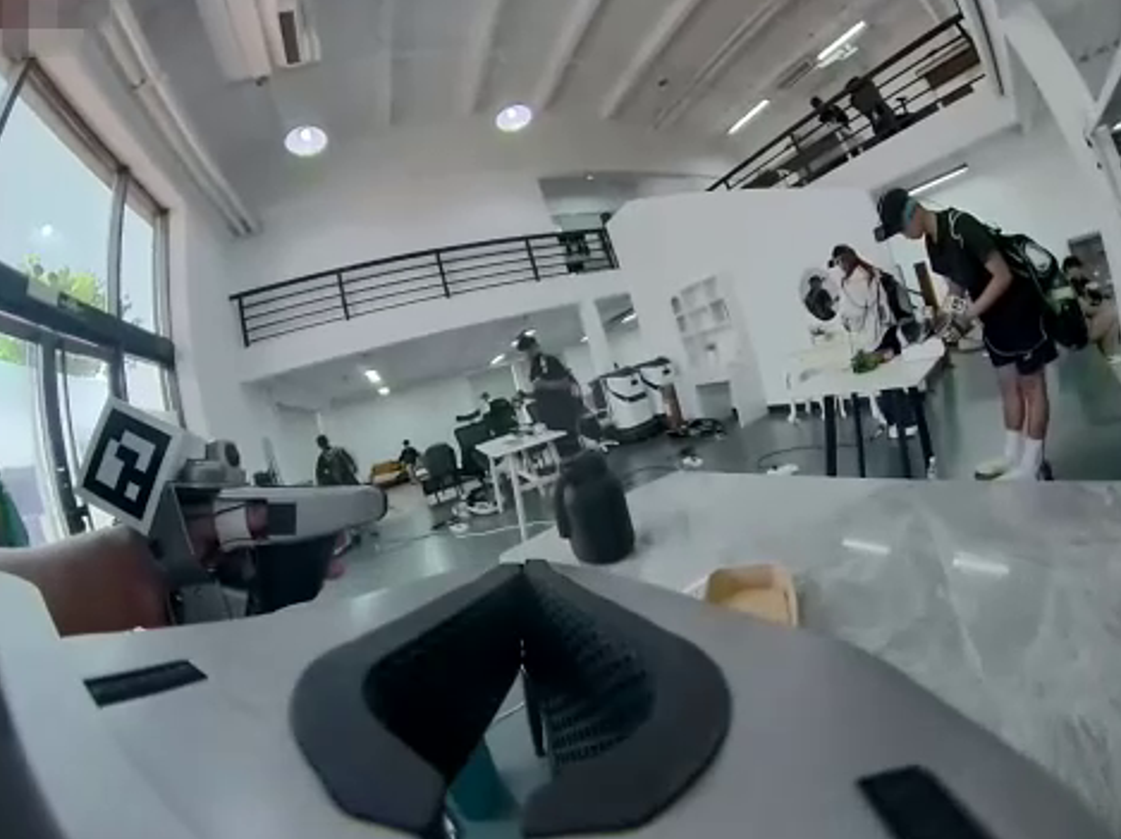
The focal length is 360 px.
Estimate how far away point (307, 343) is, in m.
4.34
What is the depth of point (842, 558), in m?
0.40
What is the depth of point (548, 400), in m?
3.27
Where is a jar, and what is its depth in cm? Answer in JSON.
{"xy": [596, 505], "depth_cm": 64.0}
